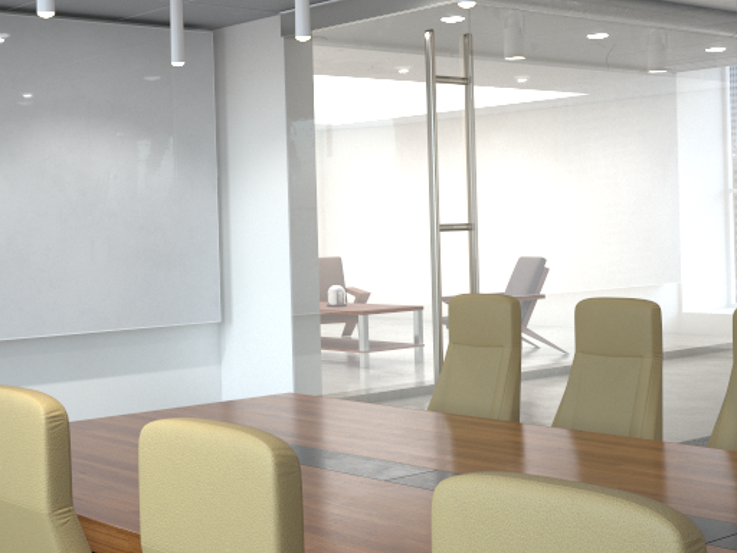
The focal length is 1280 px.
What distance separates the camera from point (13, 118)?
9.46m

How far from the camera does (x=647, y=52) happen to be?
780 centimetres

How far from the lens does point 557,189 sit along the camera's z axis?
8332 millimetres

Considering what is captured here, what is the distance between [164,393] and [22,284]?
1747mm

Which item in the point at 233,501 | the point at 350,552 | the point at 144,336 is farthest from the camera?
the point at 144,336

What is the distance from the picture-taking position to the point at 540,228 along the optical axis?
27.7 ft

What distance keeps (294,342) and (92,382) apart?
1.66 meters

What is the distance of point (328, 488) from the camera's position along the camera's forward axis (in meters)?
4.28

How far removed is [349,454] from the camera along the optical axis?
4.92 meters

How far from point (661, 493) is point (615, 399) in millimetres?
1710

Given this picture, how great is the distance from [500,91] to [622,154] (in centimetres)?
107

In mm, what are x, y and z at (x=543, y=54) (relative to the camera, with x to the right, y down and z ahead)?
(1129, -1444, 8364)

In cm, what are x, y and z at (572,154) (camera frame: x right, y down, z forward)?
(129, -78, 824)

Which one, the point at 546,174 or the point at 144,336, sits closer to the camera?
the point at 546,174

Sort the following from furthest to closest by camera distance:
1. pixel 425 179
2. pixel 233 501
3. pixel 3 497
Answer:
pixel 425 179, pixel 3 497, pixel 233 501

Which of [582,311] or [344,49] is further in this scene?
[344,49]

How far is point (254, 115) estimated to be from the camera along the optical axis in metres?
10.6

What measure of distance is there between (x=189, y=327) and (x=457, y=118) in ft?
10.7

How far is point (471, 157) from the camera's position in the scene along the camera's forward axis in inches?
349

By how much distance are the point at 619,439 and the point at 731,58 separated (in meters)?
3.11

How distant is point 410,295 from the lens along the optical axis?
9.34 m

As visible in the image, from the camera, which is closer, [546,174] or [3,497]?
[3,497]

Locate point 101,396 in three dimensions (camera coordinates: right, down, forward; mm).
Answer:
(-2170, 979, 10275)
